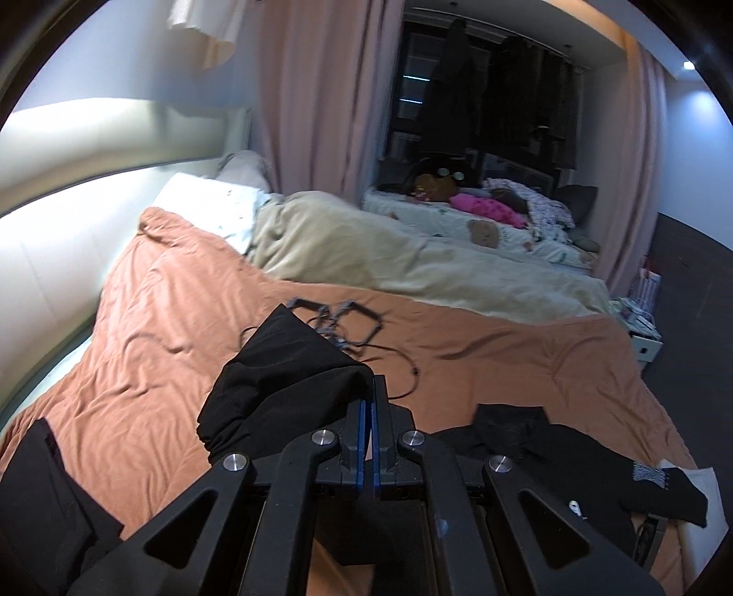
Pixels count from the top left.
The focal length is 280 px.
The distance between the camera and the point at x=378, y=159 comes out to one hundred seventy-seven centimetres.
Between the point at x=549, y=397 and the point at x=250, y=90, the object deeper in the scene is the point at x=250, y=90.
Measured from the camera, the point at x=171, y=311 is fifty-one centimetres away.
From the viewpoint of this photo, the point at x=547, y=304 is seventy-nine centimetres away.
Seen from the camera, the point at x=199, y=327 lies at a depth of fifty-three centimetres.
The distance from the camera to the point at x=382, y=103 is one hundred three centimetres.
